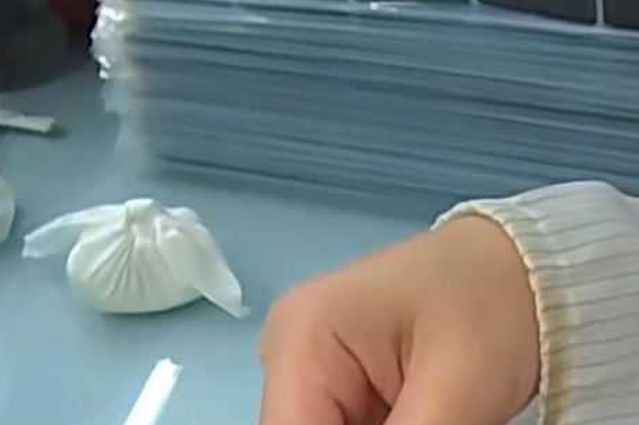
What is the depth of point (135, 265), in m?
0.352
